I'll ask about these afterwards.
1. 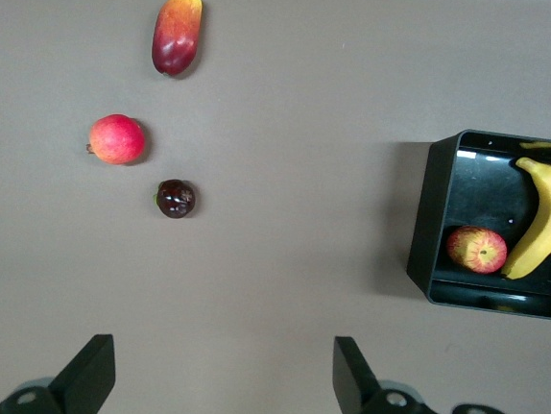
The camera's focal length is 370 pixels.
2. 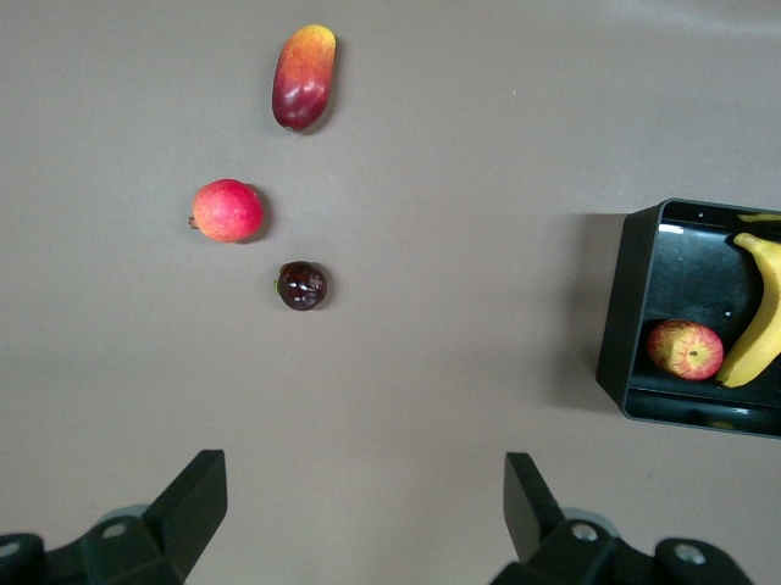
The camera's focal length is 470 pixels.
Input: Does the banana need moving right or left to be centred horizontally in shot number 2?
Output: Left
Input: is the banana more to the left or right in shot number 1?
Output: Right
